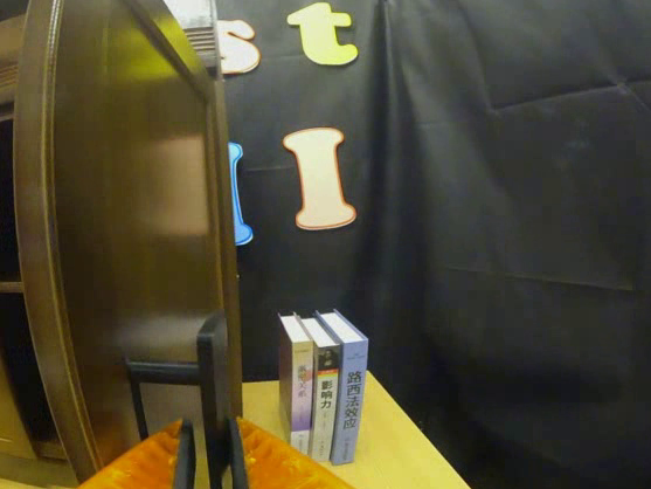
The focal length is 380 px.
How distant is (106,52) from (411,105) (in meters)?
0.958

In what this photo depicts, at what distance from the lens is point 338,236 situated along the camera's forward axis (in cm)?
104.6

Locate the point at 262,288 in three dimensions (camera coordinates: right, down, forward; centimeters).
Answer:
(-17.1, 13.7, 101.2)

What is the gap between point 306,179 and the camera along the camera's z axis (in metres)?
1.021

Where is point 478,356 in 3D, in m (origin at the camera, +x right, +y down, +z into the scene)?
(0.325, 0.243, 0.691)

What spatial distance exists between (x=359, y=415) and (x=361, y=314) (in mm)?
583

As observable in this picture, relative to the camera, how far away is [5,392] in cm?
28.9

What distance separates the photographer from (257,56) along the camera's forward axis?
0.983 meters

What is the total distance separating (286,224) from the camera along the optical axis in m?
1.017

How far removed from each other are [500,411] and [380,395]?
268 millimetres

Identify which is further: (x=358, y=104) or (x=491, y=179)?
(x=358, y=104)

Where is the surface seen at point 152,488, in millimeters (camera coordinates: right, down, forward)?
(-41, 78, 75)

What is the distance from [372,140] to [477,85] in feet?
1.293

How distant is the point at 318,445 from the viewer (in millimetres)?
508

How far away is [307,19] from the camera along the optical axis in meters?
1.014

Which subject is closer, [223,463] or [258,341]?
[223,463]

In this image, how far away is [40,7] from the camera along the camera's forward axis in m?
0.076

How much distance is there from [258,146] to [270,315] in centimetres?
53.0

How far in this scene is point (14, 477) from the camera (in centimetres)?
32.4

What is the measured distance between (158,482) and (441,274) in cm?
80.4

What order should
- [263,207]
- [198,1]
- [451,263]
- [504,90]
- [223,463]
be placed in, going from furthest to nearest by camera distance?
[263,207] → [451,263] → [504,90] → [198,1] → [223,463]

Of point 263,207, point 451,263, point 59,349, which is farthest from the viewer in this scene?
point 263,207
